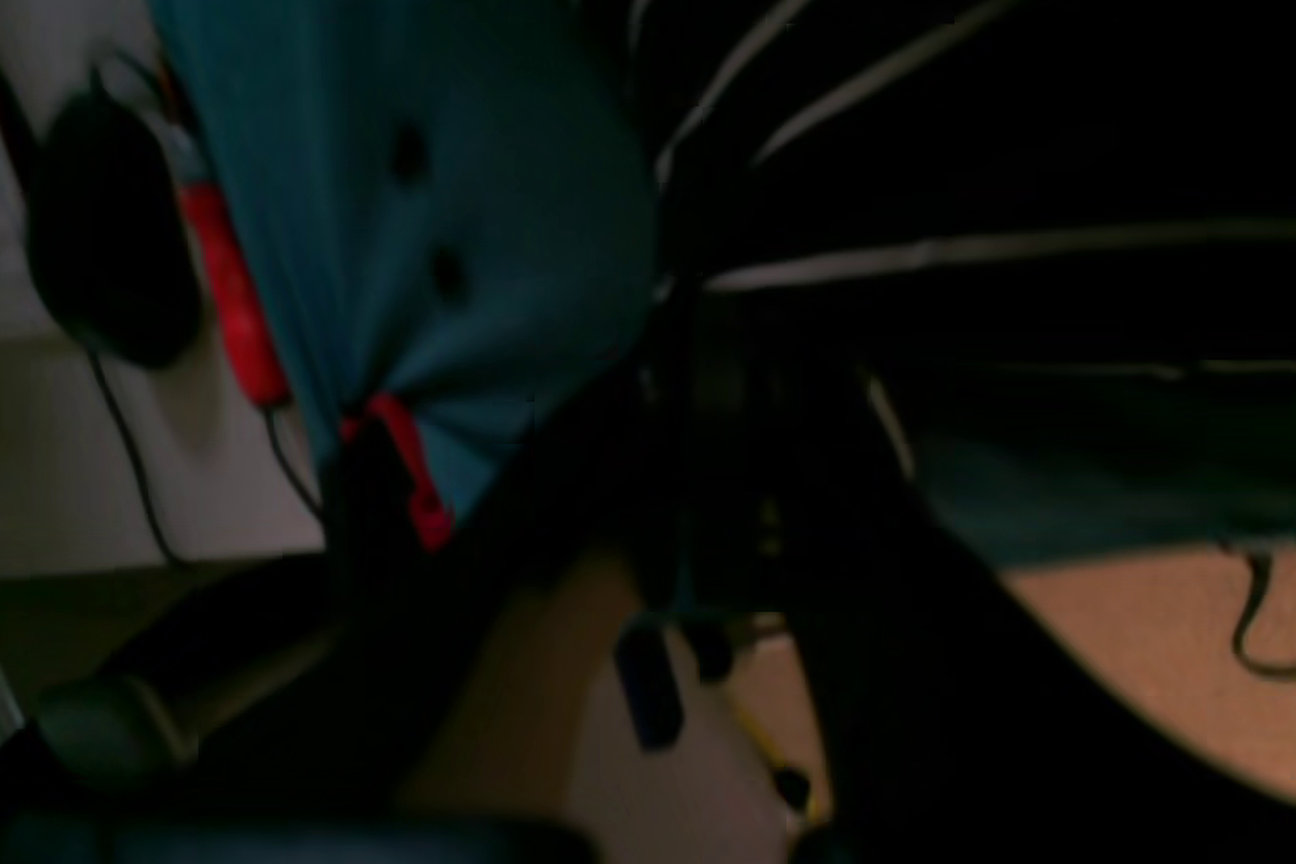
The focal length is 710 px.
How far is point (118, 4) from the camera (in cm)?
25.4
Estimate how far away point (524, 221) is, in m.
0.193
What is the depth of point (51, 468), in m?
0.407
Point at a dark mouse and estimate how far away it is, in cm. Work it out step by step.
Pixel: (116, 282)
Endpoints: (70, 102), (135, 363)
Size in pixels = sqrt((135 - 70)^2 + (363 - 102)^2) = 269 px
True size: about 10.0 cm
Distance = focal length * true size / size in pixels = 710 * 10.0 / 269 = 26.4 cm
